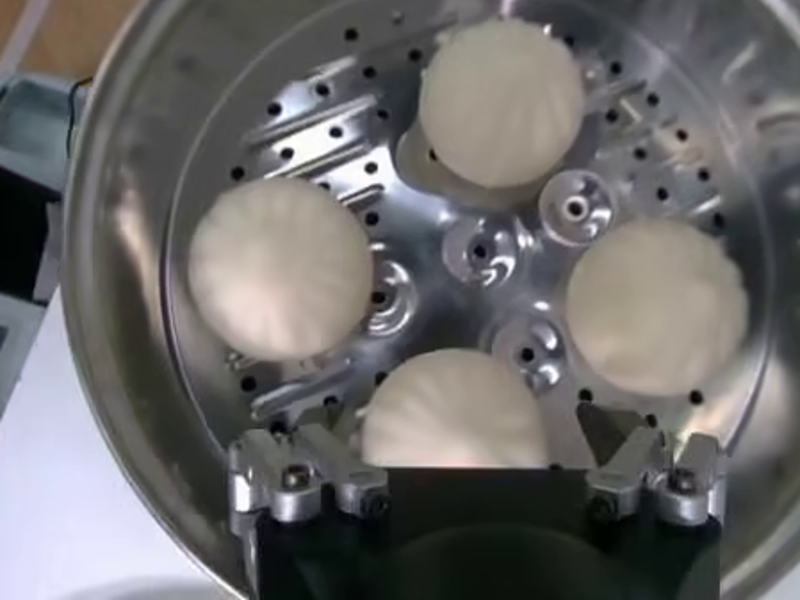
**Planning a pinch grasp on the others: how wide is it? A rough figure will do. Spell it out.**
Seven centimetres

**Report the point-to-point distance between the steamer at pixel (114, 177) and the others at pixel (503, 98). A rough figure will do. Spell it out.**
Fifteen centimetres

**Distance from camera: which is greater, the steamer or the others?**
The others

